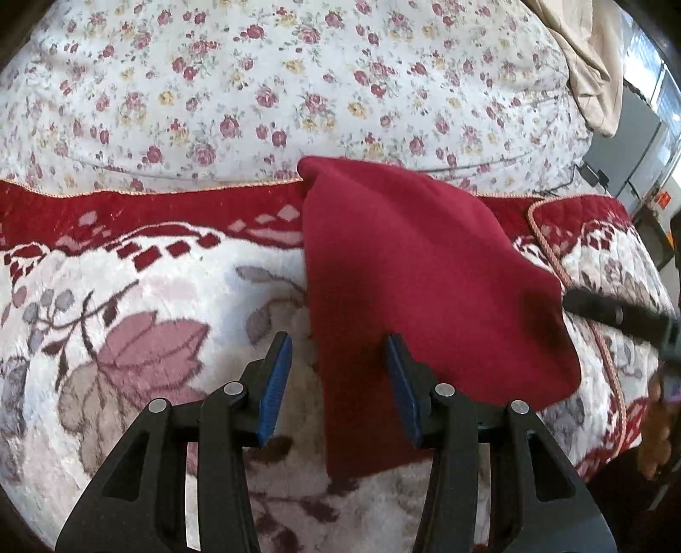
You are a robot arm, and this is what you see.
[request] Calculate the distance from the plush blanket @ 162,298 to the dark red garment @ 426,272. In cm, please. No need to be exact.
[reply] 19 centimeters.
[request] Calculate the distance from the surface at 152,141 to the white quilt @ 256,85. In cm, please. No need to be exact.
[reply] 15 centimeters.
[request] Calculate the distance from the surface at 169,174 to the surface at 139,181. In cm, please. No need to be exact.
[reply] 5 centimeters.
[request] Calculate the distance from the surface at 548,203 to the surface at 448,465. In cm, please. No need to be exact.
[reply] 54 centimeters.
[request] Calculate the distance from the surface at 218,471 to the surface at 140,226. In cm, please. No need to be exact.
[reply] 28 centimeters.
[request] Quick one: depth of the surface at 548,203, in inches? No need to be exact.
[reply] 15 inches.
